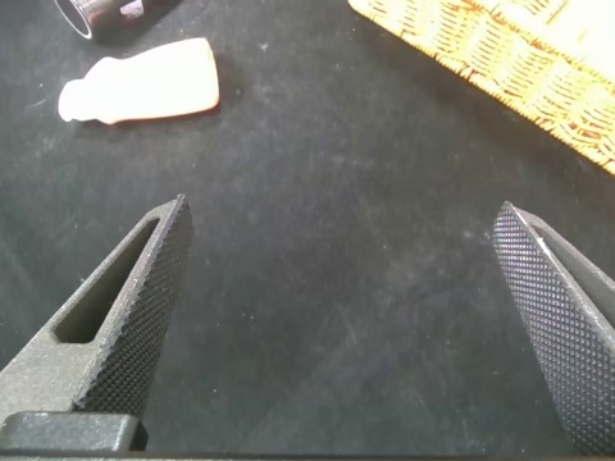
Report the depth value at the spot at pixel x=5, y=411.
0.066 m

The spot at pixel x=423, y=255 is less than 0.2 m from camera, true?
no

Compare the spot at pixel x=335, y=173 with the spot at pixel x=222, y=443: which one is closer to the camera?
the spot at pixel x=222, y=443

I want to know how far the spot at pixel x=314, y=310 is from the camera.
0.262 m

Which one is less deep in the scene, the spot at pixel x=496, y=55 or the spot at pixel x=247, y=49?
the spot at pixel x=496, y=55

